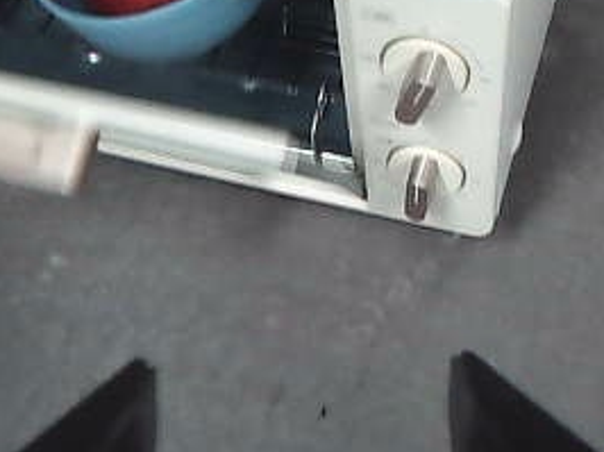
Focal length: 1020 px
Operator: Measure the straight-line distance from the bowl at (148,21) to the point at (534,126). Give it in inches.
Robot: 9.4
Operator: the depth at the point at (46,387)? Give it in inches.
Robot: 20.5
Operator: From this vantage point, how far off is the point at (439,39)? Give it in inches.
Robot: 15.4
Operator: How much farther off is the point at (534,126) than the bowl at (148,21)? Give it in inches.
Robot: 4.9
Operator: Compute the depth of the point at (284,46) in camera coordinates. Give it in inches.
Robot: 22.6
Operator: Find the distance between the point at (282,241) and the camera. Give it in inches.
Robot: 21.7
